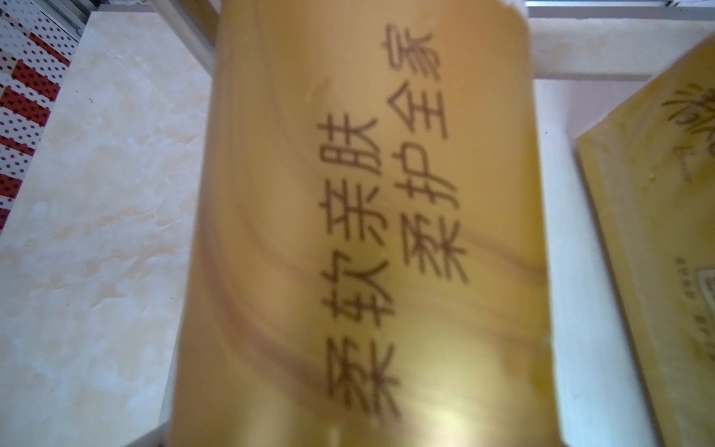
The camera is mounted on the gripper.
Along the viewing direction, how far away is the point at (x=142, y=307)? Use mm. 188 mm.
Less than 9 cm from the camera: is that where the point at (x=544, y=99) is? nope
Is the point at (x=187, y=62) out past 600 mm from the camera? nope
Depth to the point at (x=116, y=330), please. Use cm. Somewhere near 18.4 cm.
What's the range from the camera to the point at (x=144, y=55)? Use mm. About 247 mm from the camera.
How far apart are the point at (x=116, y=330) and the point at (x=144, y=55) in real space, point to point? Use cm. Straight line: 23.9 cm.
